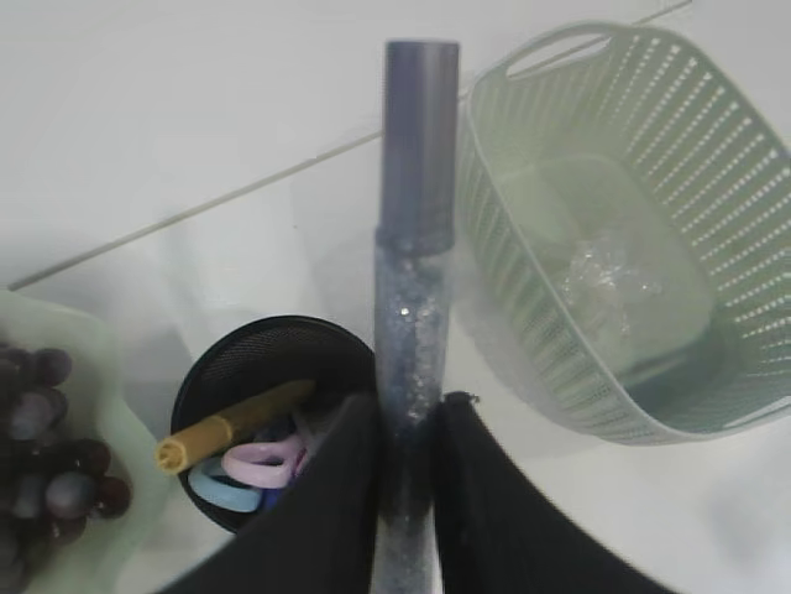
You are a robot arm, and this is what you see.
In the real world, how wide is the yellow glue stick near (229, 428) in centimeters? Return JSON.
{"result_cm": 1.2}
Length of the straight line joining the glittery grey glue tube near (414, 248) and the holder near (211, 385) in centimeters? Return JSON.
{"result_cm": 16.7}
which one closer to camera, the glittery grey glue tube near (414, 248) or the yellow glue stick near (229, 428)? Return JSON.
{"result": "glittery grey glue tube"}
